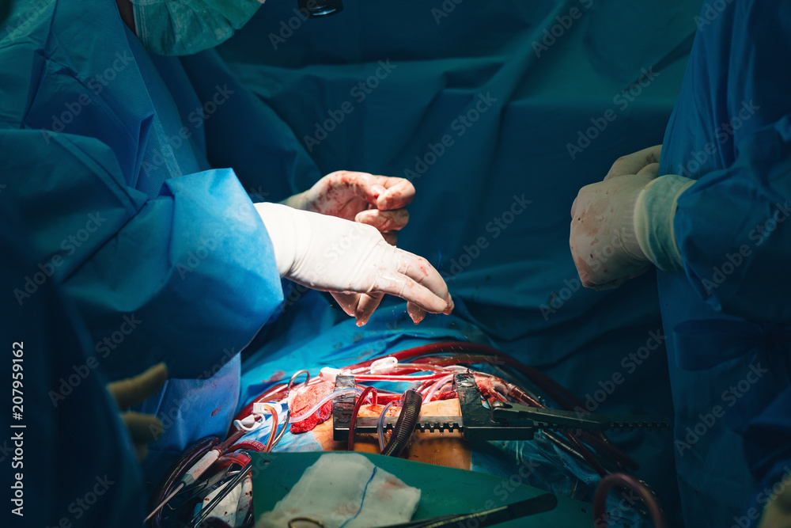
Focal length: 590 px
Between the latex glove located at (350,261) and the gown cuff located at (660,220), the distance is 29.9 centimeters.
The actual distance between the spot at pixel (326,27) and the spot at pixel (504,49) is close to 21.4 centimeters.
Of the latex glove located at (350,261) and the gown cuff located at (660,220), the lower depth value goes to the gown cuff.
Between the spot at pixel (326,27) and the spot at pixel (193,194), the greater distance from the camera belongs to the spot at pixel (326,27).
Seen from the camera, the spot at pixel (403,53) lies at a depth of 72.0 centimeters.
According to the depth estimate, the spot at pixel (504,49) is 70.0 centimeters from the camera.
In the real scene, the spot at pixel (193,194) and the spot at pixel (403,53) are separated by 34.0 centimeters, point to point.
